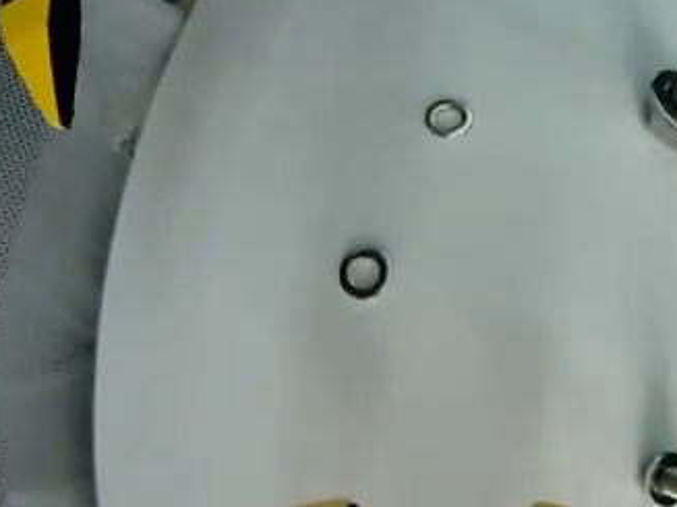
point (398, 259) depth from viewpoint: 157 millimetres
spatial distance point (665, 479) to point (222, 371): 165 millimetres
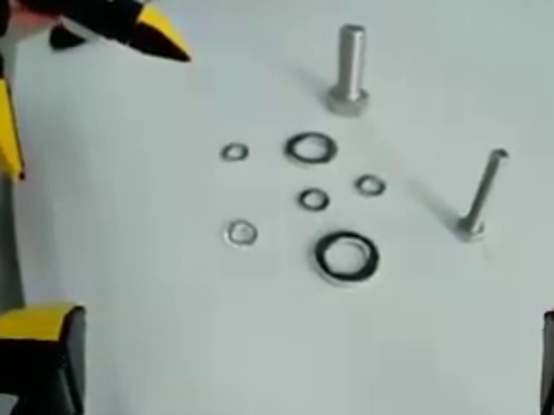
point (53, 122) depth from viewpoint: 308 millimetres
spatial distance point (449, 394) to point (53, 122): 336 millimetres
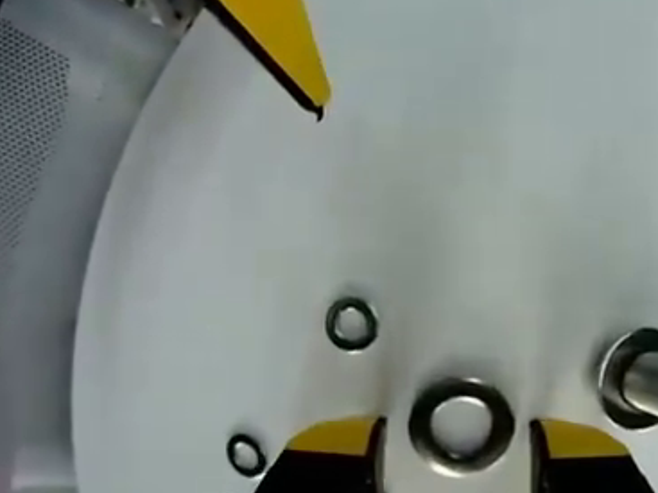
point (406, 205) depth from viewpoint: 134 millimetres
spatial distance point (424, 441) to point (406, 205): 84 millimetres
